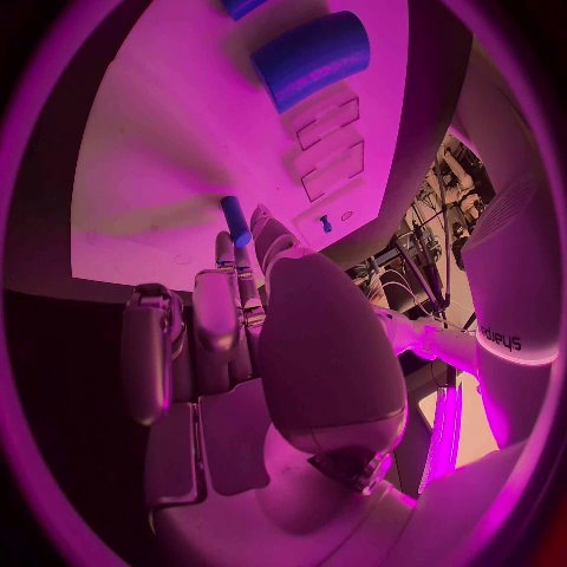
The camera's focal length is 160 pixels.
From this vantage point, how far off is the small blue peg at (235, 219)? ~12.9cm
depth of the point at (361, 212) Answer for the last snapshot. ~26.4cm
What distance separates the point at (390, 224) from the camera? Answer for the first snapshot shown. ~39.9cm
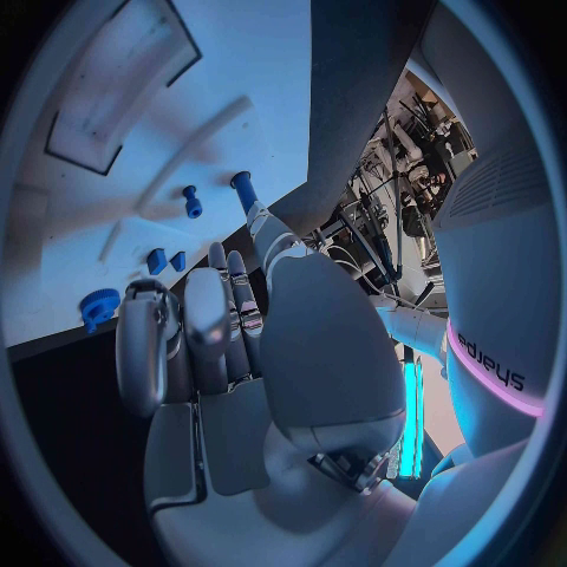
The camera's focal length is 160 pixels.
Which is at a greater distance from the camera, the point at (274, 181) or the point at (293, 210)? the point at (293, 210)
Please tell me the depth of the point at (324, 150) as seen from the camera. ~18.6cm
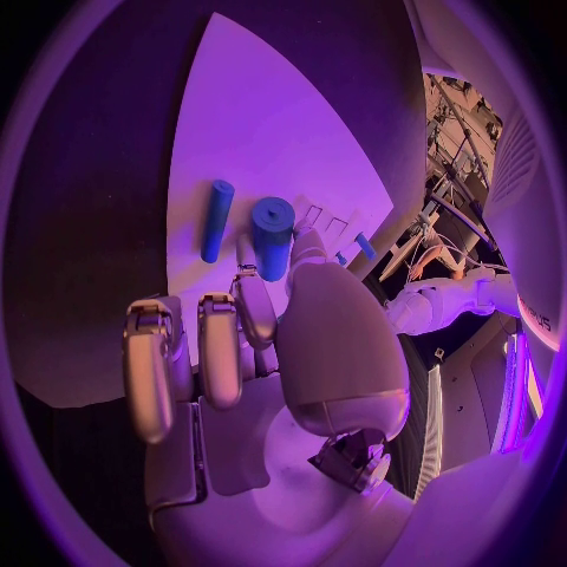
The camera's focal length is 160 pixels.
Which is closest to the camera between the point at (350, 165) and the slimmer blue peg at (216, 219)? the slimmer blue peg at (216, 219)
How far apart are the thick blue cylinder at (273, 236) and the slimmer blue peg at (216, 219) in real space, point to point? ~4.3cm
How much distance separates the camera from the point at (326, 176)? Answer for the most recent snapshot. ~14.1cm
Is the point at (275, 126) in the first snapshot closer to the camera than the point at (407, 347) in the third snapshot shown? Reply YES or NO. YES
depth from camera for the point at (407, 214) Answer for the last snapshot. ~41.5cm
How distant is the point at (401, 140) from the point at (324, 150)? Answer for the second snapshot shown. ~289.3cm
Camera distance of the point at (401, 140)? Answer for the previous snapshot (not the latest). ~167.0cm
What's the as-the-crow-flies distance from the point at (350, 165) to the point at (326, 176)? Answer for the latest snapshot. ~3.5cm
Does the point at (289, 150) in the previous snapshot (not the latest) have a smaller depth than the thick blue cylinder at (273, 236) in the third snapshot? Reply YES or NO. NO
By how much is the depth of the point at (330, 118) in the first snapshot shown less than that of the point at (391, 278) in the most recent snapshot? 184.5cm
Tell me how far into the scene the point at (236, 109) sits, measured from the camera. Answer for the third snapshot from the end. ~8.0cm
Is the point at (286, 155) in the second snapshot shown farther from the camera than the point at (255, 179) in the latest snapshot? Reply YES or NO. YES
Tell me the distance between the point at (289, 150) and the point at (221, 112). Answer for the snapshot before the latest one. ~9.4cm
